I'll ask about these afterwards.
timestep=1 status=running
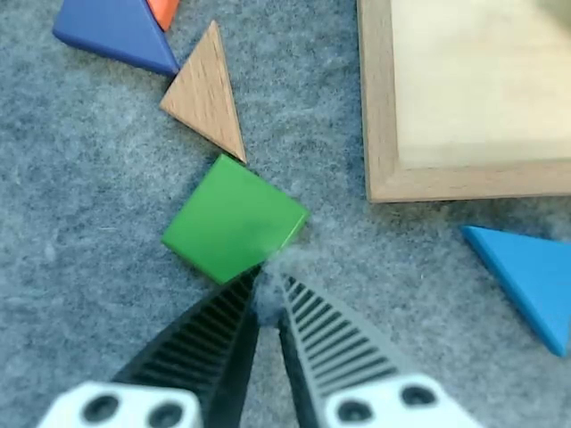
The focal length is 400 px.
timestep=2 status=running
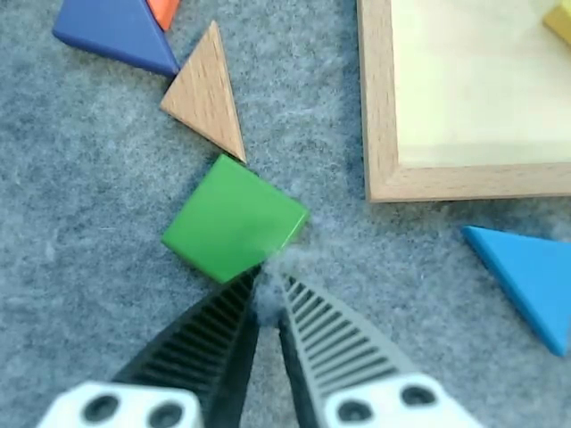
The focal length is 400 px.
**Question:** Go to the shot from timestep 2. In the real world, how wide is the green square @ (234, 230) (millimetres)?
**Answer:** roughly 33 mm

